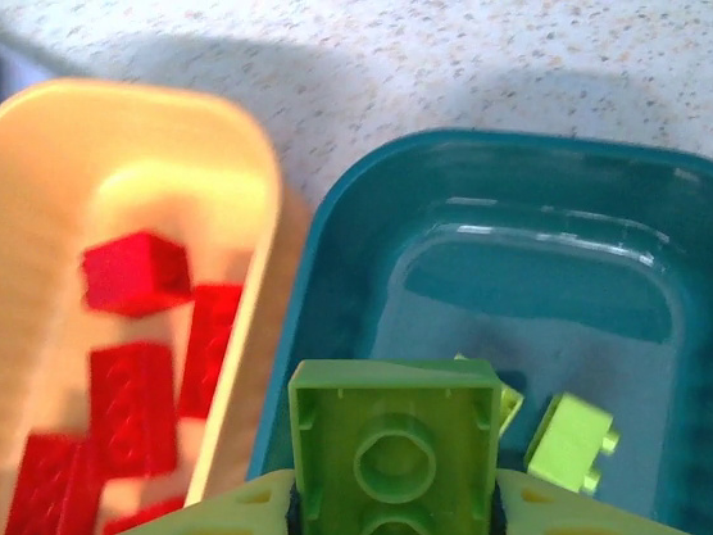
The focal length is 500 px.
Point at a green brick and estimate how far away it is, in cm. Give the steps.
Position in the image: (396, 438)
Edges: (298, 487), (493, 487)
Size in pixels = 493 - 298 = 195 px
True size ≈ 3.1 cm
Distance from the camera = focal length * true size / size in pixels = 500 * 3.1 / 195 = 7.9 cm
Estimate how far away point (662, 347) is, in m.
0.207
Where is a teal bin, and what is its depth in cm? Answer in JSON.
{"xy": [620, 275], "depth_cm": 21.5}
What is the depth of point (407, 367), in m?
0.078
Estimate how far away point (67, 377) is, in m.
0.268
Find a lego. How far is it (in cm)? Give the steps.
Position in the image: (137, 277)
Edges: (125, 236), (145, 315)
Size in pixels = sqrt((145 - 125)^2 + (315 - 236)^2) = 81 px
True size ≈ 4.0 cm
Distance from the camera = focal length * true size / size in pixels = 500 * 4.0 / 81 = 24.7 cm
